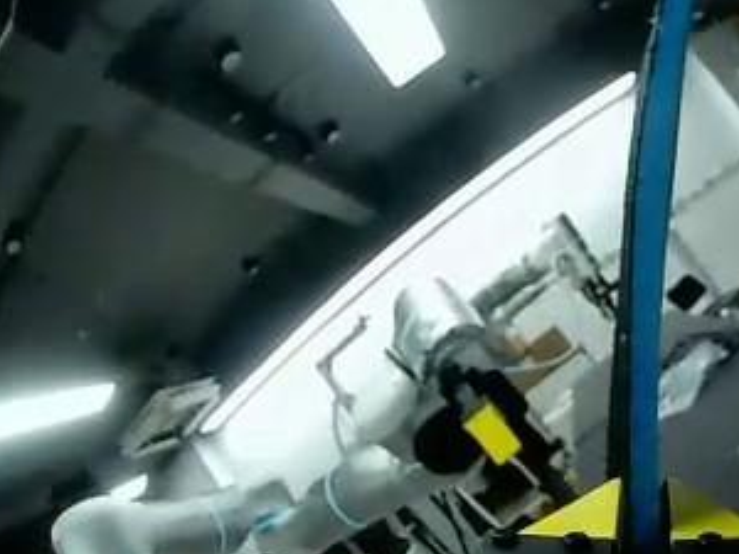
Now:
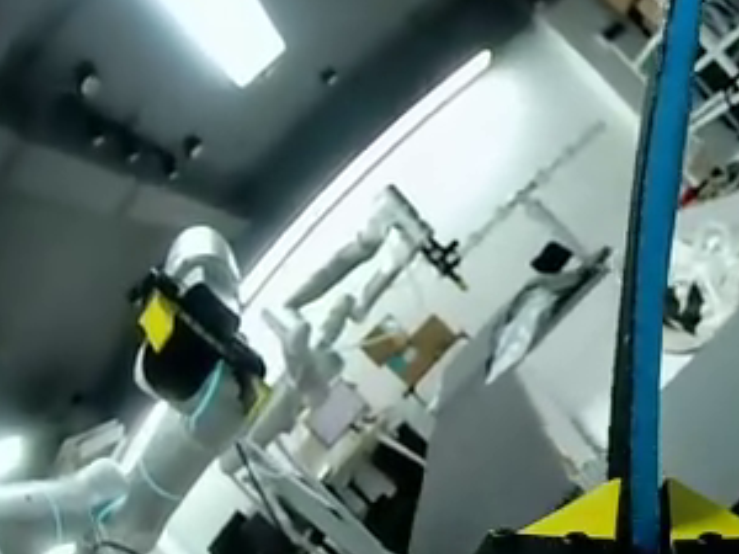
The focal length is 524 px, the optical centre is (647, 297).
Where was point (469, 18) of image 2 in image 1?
[615, 38]
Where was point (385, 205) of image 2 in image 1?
[556, 235]
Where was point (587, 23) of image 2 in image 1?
[731, 56]
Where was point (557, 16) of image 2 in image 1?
[702, 46]
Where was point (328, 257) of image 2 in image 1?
[491, 278]
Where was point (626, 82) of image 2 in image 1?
out of view
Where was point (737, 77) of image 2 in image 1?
out of view
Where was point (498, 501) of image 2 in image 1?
out of view
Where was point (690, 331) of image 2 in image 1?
out of view
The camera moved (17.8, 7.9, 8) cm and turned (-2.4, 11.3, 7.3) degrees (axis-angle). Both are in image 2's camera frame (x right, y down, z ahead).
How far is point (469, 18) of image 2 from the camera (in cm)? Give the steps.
In image 1: (615, 38)
Lens distortion: too large to triangulate
Depth by eye ≈ 438.1 cm
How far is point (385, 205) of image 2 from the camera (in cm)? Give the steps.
In image 1: (556, 235)
Lens distortion: too large to triangulate
Depth by eye ≈ 143.7 cm
